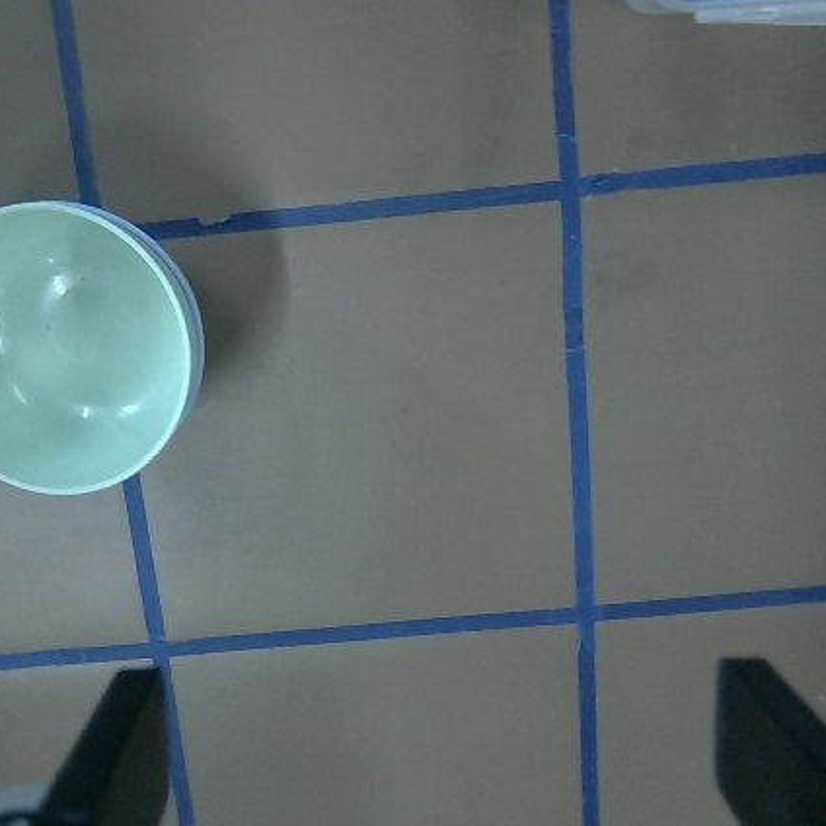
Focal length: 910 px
**Question:** Which direction, up or down in its own view, must the hand go to point right at the green bowl located at column 55, row 349?
**Answer:** Up.

**Question:** The green bowl located at column 55, row 349, left or right of the fingertips, and how much?
**Answer:** Left 17.7 centimeters.

**Question:** Determine the axial distance between the fingertips and the green bowl located at column 55, row 349.
**Answer:** 31.9 centimeters.

